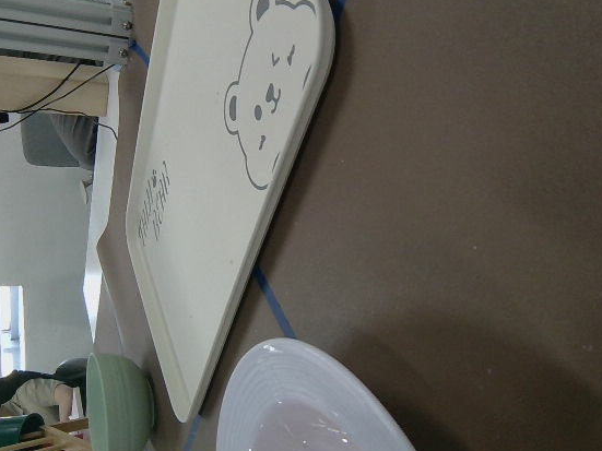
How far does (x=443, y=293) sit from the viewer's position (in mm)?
192

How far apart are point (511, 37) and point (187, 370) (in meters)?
0.39

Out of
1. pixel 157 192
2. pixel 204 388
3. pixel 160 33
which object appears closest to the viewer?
pixel 204 388

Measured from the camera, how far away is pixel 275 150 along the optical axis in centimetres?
29.6

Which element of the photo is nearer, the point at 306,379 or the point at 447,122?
the point at 447,122

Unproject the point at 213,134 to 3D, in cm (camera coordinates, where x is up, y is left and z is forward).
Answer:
(6.8, 6.6, 37.9)

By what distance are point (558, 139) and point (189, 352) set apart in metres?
0.37

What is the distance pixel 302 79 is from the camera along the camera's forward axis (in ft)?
0.88

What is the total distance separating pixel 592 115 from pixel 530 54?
30 millimetres

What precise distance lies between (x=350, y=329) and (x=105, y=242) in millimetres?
611

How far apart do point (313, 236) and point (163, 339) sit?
0.947 ft

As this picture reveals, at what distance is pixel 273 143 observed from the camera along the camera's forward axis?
0.30 m

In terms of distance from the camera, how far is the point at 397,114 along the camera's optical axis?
0.21m

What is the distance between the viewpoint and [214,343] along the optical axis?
1.191ft

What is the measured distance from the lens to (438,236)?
192 millimetres

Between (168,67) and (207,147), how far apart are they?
126mm

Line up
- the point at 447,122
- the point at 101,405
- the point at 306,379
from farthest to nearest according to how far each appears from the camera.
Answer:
the point at 101,405 → the point at 306,379 → the point at 447,122

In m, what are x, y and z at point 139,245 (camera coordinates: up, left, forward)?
(-0.023, 0.186, 0.584)

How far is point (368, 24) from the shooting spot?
0.732ft

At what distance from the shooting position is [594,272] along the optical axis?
14.2cm

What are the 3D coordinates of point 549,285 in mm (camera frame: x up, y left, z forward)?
(-19, -76, 154)

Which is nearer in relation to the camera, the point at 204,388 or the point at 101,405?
the point at 204,388

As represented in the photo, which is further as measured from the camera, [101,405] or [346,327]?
[101,405]
